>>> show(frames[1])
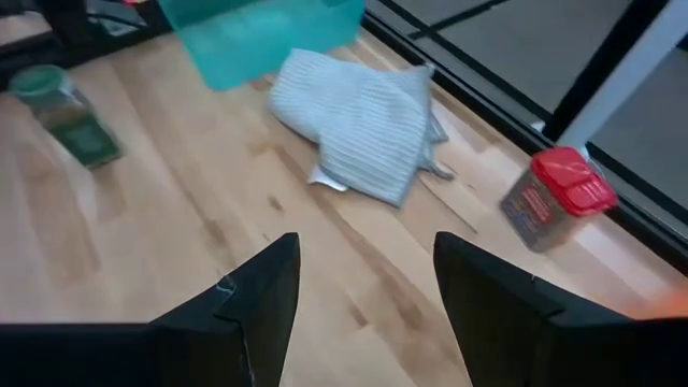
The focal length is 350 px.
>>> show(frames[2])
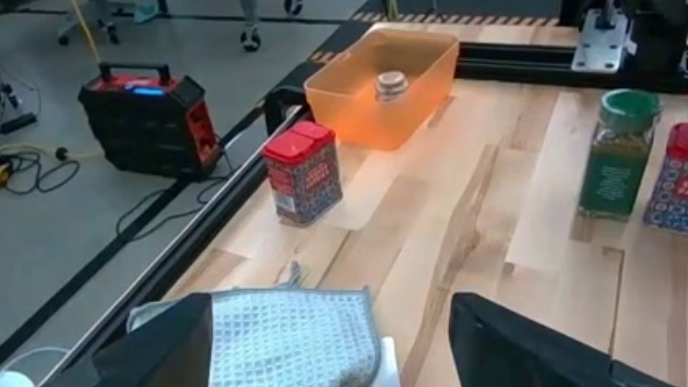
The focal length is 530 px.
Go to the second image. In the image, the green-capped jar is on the right.
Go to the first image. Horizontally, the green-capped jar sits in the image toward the left.
